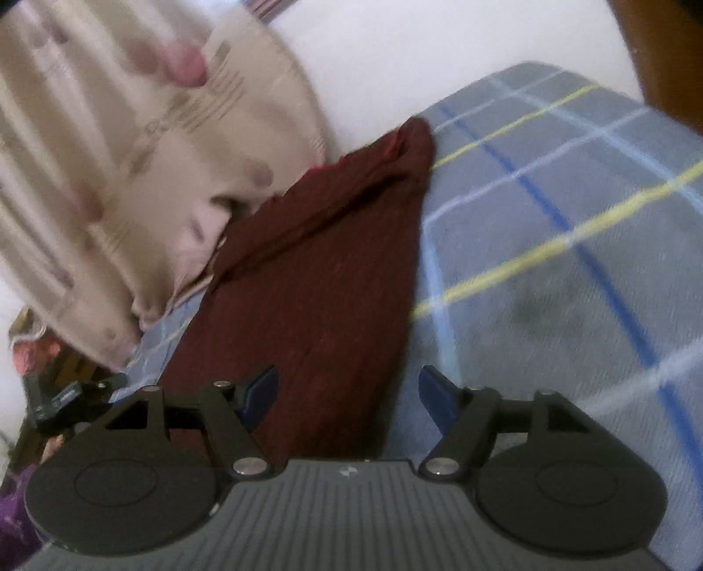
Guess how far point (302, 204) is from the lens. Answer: 43.5 cm
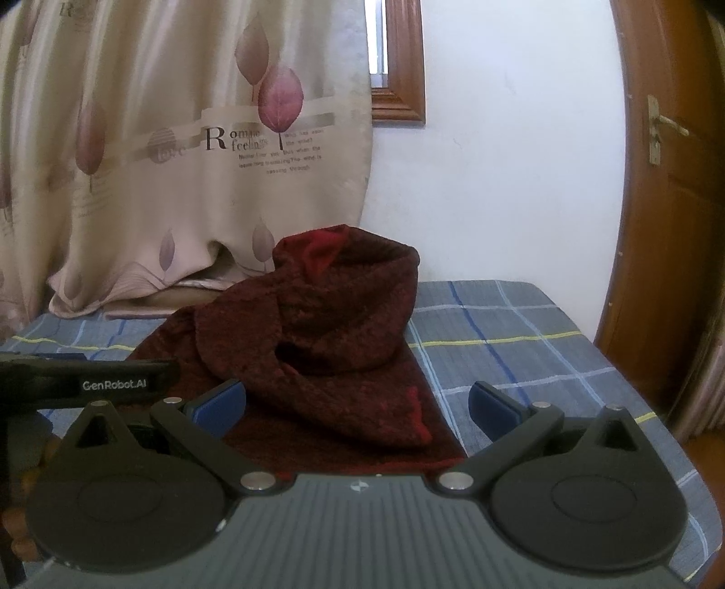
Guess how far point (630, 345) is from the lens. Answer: 72.5 cm
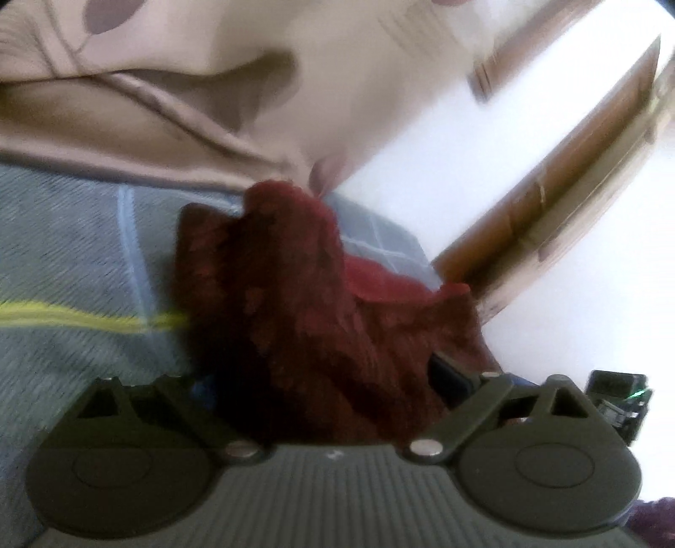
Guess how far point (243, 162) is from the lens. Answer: 30.7 cm
